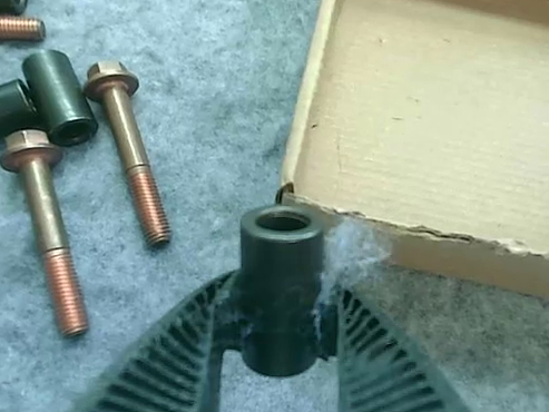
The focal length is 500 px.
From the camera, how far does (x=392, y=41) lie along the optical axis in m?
0.22

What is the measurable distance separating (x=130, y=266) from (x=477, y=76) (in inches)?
6.55

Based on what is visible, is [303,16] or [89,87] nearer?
[89,87]

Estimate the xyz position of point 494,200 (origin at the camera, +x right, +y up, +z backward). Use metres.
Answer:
(0.089, 0.002, -0.198)

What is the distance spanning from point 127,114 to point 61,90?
0.96 inches

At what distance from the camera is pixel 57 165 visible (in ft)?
0.65

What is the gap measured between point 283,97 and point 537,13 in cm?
13.3

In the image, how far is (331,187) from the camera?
197mm

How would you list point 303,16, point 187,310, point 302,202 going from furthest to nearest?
point 303,16 > point 302,202 > point 187,310

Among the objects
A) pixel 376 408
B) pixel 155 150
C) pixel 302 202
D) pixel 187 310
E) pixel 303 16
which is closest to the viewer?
pixel 376 408

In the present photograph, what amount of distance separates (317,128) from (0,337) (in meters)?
0.14

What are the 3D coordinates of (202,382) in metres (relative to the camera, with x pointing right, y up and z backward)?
(-0.013, -0.032, -0.093)

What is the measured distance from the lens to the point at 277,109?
210 millimetres

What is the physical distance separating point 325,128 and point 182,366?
133 mm

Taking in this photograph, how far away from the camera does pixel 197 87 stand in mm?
212

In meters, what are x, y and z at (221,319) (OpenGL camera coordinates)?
(-0.012, -0.025, -0.113)

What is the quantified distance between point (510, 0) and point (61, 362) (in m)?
0.25

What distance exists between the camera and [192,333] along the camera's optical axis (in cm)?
10.6

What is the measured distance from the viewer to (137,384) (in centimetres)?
9.1

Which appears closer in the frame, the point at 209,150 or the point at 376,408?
the point at 376,408

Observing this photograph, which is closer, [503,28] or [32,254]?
[32,254]

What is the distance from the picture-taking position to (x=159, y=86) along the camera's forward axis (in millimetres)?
212

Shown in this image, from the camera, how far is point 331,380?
6.80 inches
